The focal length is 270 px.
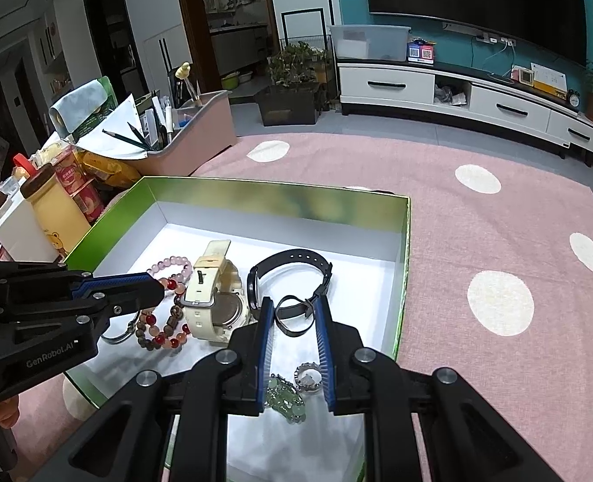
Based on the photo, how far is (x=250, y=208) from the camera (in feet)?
0.81

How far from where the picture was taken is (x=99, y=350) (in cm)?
19.5

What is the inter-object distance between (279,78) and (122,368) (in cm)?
195.3

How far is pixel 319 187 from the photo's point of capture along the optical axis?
0.21 meters

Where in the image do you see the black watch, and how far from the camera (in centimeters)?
(292, 271), 24.2 centimeters

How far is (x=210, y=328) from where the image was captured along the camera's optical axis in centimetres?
16.5

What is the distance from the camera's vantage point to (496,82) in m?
1.06

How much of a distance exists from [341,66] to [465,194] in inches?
59.72

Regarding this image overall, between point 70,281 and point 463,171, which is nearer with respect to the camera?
point 70,281

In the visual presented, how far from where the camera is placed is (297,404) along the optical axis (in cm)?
14.7

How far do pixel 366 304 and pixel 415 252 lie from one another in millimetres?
77

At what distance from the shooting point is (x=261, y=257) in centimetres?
25.8

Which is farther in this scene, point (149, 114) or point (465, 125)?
point (465, 125)

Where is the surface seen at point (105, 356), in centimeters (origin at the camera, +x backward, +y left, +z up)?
(-19.1, 18.1, -11.1)

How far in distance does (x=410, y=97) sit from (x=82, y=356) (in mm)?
1801

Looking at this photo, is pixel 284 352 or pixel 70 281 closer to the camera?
pixel 70 281

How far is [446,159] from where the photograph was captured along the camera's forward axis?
1.142ft

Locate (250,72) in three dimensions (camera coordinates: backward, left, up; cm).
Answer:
(-303.2, 61.0, 222.7)
